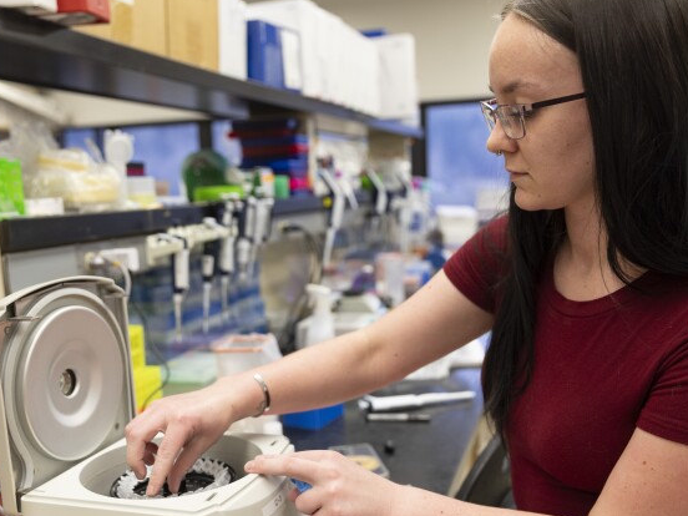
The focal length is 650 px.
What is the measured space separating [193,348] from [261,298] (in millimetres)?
535

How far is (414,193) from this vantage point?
4.38 metres

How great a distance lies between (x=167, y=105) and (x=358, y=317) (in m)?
0.96

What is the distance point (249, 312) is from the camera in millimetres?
2404

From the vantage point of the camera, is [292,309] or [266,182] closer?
[266,182]

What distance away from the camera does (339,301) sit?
8.50 ft

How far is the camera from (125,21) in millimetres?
1442

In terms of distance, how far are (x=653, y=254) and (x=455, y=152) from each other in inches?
171

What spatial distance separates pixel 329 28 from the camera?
105 inches

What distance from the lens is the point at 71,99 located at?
17.9ft

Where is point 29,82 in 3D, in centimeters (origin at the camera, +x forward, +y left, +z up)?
(158, 73, 41)

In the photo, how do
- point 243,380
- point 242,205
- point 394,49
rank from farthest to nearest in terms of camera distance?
1. point 394,49
2. point 242,205
3. point 243,380

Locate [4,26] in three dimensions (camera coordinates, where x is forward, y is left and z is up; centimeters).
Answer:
(114, 57, 39)

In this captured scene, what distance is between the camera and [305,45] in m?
2.41

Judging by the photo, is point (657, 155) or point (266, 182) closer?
point (657, 155)

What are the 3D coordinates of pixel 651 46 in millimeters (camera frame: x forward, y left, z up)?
(760, -364, 251)

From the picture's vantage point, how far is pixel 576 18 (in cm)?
78

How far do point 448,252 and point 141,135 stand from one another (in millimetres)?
2865

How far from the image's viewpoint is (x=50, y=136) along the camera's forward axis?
1.55 metres

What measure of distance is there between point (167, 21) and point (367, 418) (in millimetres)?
1121

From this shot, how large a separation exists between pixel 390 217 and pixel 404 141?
0.54 metres

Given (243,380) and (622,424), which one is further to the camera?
(243,380)

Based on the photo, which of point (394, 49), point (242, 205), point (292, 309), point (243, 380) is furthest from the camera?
point (394, 49)
